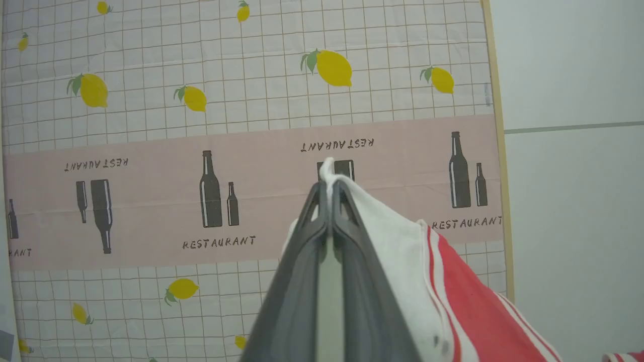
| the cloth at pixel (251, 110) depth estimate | 58 cm |
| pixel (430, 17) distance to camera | 59 cm |
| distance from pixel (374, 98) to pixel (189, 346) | 74 cm |
